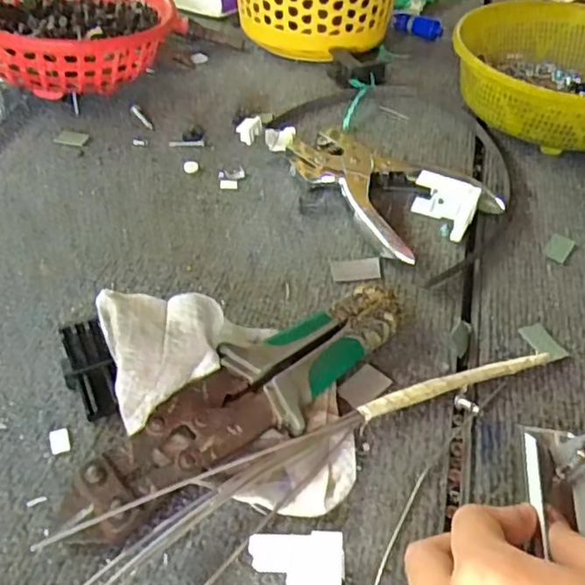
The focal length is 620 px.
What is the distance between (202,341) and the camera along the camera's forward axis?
303 millimetres

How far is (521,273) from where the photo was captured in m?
0.399

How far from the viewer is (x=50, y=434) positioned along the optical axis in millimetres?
304

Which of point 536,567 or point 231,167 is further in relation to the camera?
point 231,167

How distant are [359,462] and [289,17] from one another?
1.480 ft

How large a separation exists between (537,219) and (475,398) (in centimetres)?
17.4

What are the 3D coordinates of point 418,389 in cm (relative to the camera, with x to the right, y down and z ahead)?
(6.4, 4.9, 31.6)

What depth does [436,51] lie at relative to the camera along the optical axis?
64.2cm

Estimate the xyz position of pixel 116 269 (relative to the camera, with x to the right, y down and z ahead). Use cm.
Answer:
(-11.3, -1.5, 39.8)

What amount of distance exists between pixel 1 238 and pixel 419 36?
49.2 centimetres

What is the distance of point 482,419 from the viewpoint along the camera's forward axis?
31.4 cm

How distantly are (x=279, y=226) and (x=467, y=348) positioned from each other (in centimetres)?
15.6

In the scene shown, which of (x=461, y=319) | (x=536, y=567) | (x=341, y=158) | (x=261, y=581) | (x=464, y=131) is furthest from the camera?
(x=464, y=131)

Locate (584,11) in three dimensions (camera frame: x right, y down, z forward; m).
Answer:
(0.273, -0.263, 0.581)

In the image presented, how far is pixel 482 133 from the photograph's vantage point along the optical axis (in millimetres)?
516

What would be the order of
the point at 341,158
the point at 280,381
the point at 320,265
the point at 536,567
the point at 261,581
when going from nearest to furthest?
the point at 536,567
the point at 261,581
the point at 280,381
the point at 320,265
the point at 341,158

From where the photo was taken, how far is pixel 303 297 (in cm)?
37.7

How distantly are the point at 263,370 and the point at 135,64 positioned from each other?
353 millimetres

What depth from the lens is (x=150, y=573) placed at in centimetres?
25.7

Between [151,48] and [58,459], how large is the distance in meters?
0.377

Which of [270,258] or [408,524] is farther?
[270,258]

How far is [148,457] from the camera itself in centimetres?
28.6
